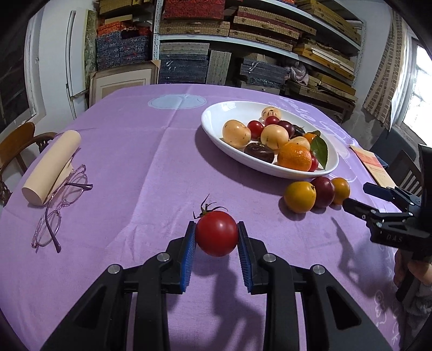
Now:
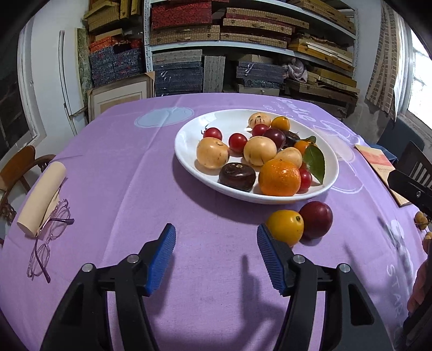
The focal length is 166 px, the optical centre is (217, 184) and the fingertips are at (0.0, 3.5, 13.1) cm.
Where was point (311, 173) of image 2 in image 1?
[317, 159]
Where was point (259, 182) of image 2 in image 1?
[278, 159]
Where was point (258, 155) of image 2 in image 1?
[275, 140]
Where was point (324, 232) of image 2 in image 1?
[330, 203]
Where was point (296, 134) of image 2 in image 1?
[301, 128]
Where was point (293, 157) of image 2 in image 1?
[304, 143]
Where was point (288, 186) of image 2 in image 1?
[303, 163]
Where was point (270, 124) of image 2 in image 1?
[281, 117]
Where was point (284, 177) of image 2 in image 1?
[301, 156]
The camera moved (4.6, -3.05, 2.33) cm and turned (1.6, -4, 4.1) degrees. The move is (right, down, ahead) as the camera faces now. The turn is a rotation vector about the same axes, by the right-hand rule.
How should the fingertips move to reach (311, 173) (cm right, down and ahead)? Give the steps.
In image 1: (317, 159)
Lens distortion: too large to triangulate
Depth by eye ≈ 19.1 cm
Right of the camera ≈ 12.2 cm
Down from the camera ≈ -1.4 cm
Offset = (right, down, depth) - fingertips = (12.2, -1.4, 19.1) - (0.0, 3.5, 13.1) = (12.2, -4.9, 6.0) cm
Between the fingers? no
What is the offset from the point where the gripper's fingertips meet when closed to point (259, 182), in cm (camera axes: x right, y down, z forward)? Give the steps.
In image 1: (278, 159)
Lens distortion: too large to triangulate
Depth by eye ≈ 17.4 cm
Right of the camera ≈ 4.6 cm
Down from the camera ≈ -0.2 cm
Offset = (right, down, depth) - fingertips = (4.6, -0.2, 17.4) - (0.0, 3.5, 13.1) = (4.6, -3.7, 4.3) cm
Between the fingers? no
